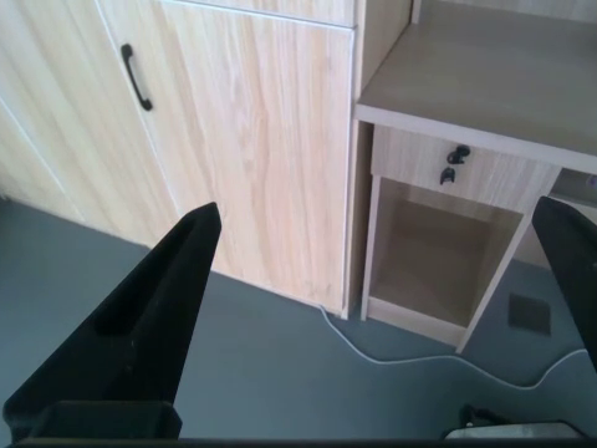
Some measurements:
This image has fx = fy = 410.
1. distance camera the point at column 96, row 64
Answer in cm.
I'd say 74.0 centimeters.
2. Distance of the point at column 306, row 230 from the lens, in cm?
It's about 82.8 centimeters away.
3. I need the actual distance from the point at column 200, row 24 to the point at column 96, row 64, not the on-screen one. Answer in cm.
It's about 24.9 centimeters.
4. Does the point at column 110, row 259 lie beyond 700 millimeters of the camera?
yes
